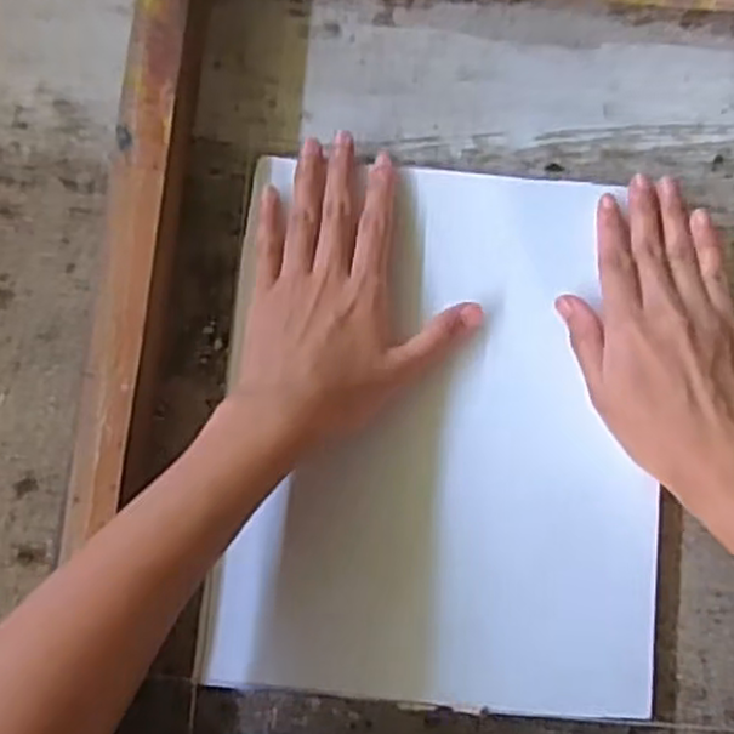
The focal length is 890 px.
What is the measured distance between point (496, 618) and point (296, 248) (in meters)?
0.21

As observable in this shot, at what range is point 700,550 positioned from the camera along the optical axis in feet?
1.41

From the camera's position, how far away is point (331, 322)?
0.43 metres

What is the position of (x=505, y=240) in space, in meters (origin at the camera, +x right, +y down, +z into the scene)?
(0.071, -0.063, 0.467)

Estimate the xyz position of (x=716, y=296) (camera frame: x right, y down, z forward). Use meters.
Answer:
(0.169, -0.032, 0.434)

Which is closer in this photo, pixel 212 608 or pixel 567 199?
pixel 212 608

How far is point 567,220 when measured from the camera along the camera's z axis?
1.527 ft

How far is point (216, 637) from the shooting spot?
41.5cm

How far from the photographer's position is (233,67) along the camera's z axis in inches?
20.30

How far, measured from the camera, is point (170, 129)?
447 mm

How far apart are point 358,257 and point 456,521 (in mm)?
139

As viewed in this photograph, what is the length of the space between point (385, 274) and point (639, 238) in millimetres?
129

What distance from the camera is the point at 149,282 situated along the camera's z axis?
0.43 meters

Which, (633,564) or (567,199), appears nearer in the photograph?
(633,564)

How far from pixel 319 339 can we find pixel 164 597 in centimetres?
14.2

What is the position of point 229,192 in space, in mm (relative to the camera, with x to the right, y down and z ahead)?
(-73, -91, 490)

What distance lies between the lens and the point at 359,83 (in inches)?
20.15

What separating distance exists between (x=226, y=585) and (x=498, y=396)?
6.42 inches

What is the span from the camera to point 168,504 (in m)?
0.35

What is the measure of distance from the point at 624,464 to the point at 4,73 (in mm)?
396
